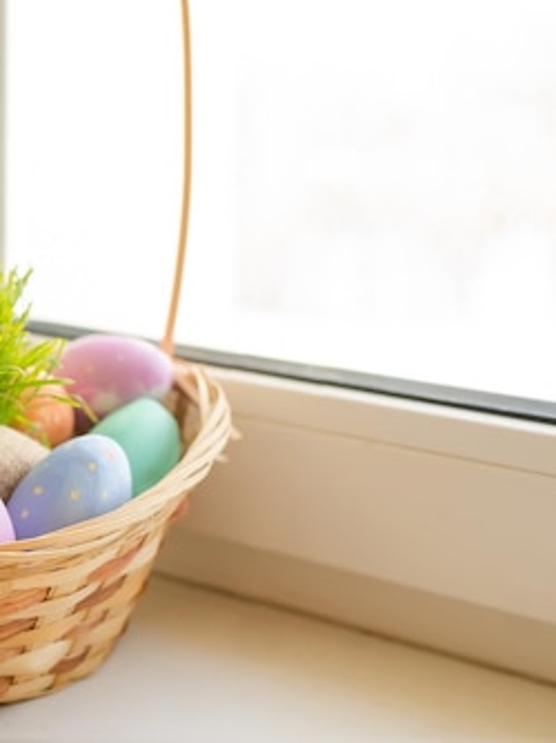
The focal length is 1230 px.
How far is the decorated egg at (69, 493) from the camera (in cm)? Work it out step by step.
Edges: (6, 506), (129, 463)
True span: about 6.1 cm
Apparent span = sqrt((129 - 6)^2 + (506 - 463)^2) = 130 px
Depth = focal length * true span / apparent span = 1230 * 6.1 / 130 = 57.7 cm
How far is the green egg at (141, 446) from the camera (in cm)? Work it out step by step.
Edges: (114, 410), (160, 480)
True span: about 4.5 cm
Apparent span = sqrt((160 - 114)^2 + (480 - 410)^2) = 84 px
Depth = focal length * true span / apparent span = 1230 * 4.5 / 84 = 65.9 cm
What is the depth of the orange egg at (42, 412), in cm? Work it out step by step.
Edges: (49, 385), (49, 448)
True span: about 3.5 cm
Apparent span = 448 - 385 = 63 px
Depth = focal length * true span / apparent span = 1230 * 3.5 / 63 = 68.3 cm
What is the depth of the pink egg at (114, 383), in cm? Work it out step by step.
Edges: (54, 373), (174, 373)
True span: about 6.9 cm
Apparent span = 174 - 54 = 120 px
Depth = focal length * true span / apparent span = 1230 * 6.9 / 120 = 70.7 cm
